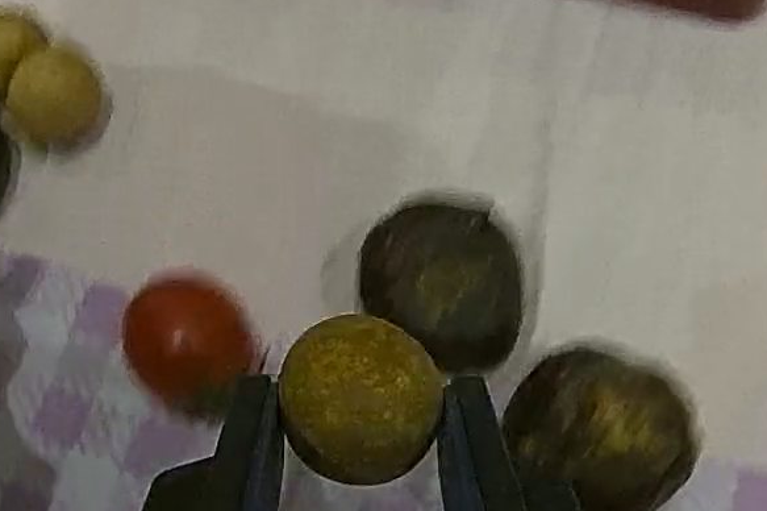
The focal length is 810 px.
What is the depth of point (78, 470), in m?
0.168
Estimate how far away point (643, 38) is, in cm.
19.8
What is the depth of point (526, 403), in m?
0.149
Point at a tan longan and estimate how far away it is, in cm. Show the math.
Pixel: (362, 403)
Edges: (326, 478), (390, 322)
Size in pixels = sqrt((390 - 326)^2 + (478 - 322)^2) = 169 px
True size: about 2.4 cm
Distance = focal length * true size / size in pixels = 810 * 2.4 / 169 = 11.5 cm
